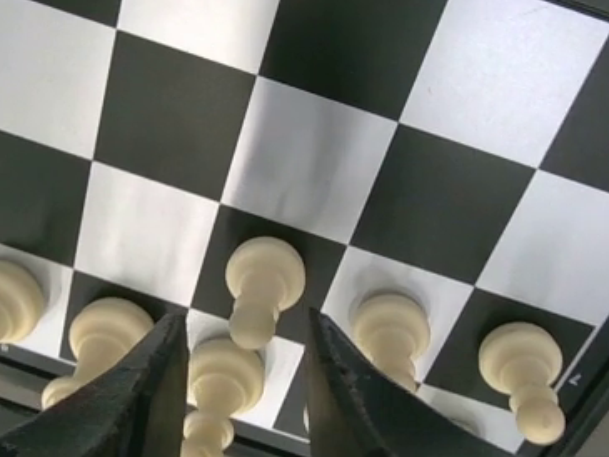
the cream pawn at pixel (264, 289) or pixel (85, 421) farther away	the cream pawn at pixel (264, 289)
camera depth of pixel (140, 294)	187 mm
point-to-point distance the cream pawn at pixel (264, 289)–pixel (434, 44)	70 mm
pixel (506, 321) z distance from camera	180 mm
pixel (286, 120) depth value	160 mm
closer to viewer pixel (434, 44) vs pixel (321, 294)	pixel (434, 44)
